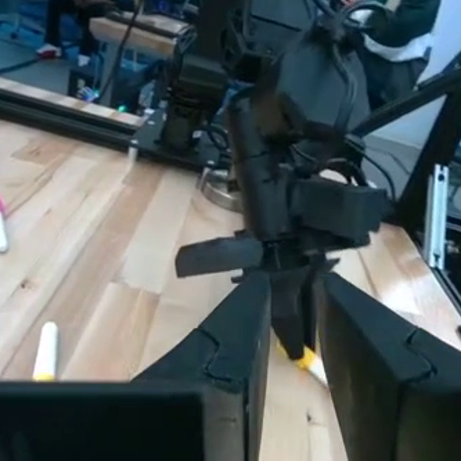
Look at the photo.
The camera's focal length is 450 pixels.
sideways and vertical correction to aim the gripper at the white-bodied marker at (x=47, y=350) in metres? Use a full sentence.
To face the white-bodied marker at (x=47, y=350) head-on, the hand should translate 0.142 metres to the left and 0.122 metres down.

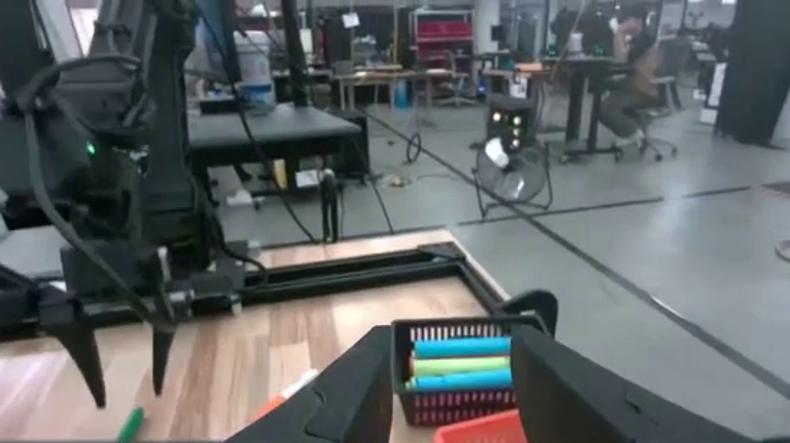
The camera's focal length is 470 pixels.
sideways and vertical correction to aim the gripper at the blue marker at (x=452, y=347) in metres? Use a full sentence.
To face the blue marker at (x=452, y=347) head-on, the hand should translate 0.034 metres to the right and 0.191 metres down.

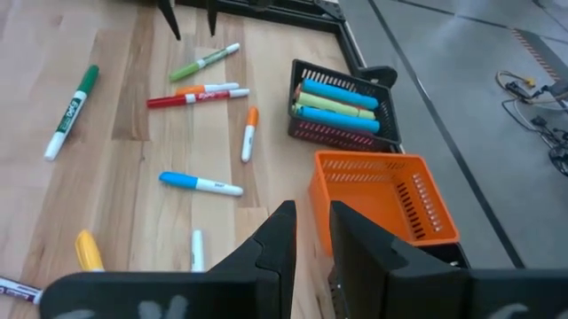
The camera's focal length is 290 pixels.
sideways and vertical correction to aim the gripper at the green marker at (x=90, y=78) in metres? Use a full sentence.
To face the green marker at (x=90, y=78) head-on, the hand should translate 0.244 metres to the left and 0.028 metres up.

